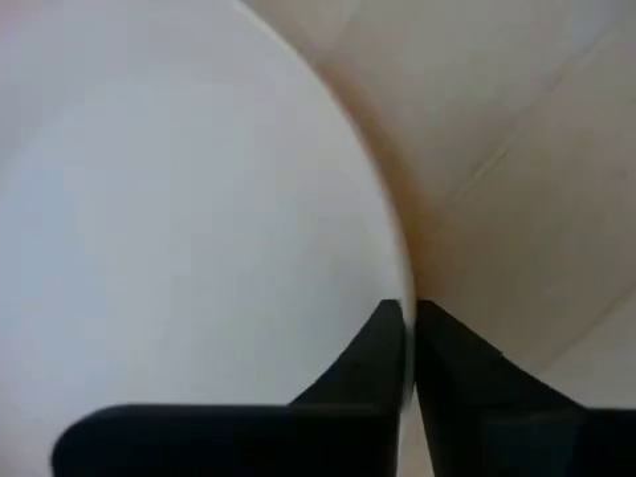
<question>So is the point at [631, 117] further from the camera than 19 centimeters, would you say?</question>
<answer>no</answer>
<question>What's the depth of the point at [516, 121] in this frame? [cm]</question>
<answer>Its depth is about 9.9 centimeters.</answer>
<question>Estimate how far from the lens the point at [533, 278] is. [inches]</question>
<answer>About 4.1 inches.</answer>
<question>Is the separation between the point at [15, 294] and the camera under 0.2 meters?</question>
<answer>yes</answer>
